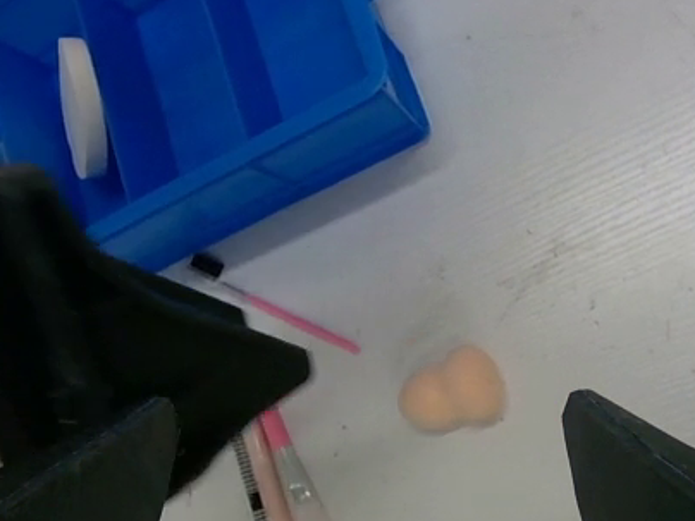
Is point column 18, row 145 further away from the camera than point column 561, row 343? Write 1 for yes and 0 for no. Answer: 1
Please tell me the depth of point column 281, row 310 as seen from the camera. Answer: 42.3 cm
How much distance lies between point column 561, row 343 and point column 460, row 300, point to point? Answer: 6.0 cm
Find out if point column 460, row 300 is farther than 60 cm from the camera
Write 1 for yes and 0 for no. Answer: 0
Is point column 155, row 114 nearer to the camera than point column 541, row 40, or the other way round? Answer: point column 541, row 40
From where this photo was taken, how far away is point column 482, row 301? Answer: 37.1 cm
